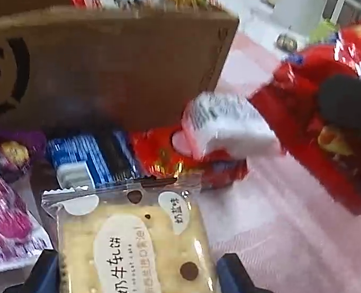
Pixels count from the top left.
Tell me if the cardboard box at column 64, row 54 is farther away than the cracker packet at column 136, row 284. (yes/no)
yes
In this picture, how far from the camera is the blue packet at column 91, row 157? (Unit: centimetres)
approx. 25.0 centimetres
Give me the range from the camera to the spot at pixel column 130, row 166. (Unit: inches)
approx. 10.2 inches
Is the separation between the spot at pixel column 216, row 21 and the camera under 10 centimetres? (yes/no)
no
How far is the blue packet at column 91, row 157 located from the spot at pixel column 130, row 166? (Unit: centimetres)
approx. 3.2 centimetres
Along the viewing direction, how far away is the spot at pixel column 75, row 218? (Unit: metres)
approx. 0.123 metres
